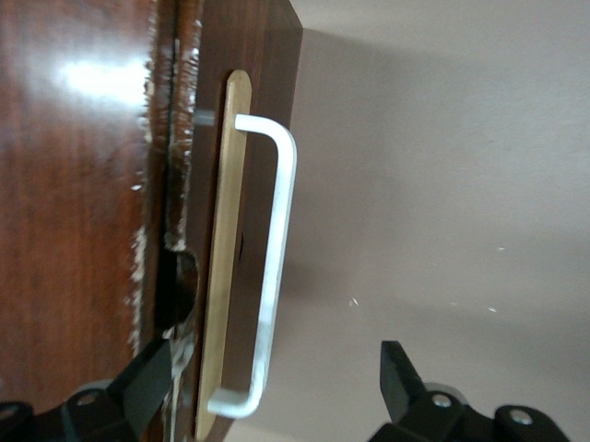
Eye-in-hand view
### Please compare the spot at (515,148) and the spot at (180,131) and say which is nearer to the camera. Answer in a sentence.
Measured from the camera, the closer of the spot at (515,148) and the spot at (180,131) is the spot at (180,131).

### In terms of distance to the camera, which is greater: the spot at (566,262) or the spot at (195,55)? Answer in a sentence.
In this photo, of the spot at (566,262) and the spot at (195,55), the more distant one is the spot at (566,262).

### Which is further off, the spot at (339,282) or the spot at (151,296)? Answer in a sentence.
From the camera's viewpoint, the farther of the spot at (339,282) and the spot at (151,296) is the spot at (339,282).

